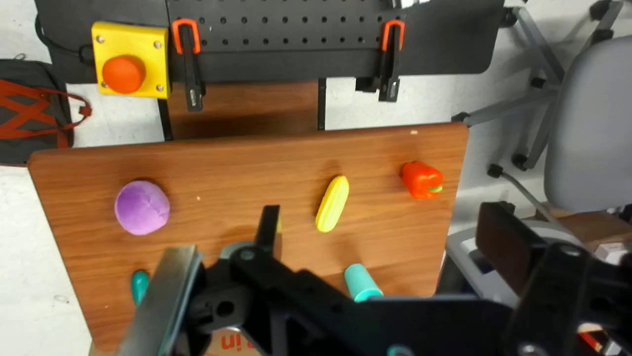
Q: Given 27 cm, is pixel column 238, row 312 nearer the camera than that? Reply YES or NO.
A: YES
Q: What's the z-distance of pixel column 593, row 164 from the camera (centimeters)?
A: About 97.6 cm
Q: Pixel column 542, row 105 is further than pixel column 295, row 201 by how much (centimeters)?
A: About 86.8 cm
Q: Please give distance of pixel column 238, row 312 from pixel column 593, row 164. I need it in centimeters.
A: About 115.7 cm
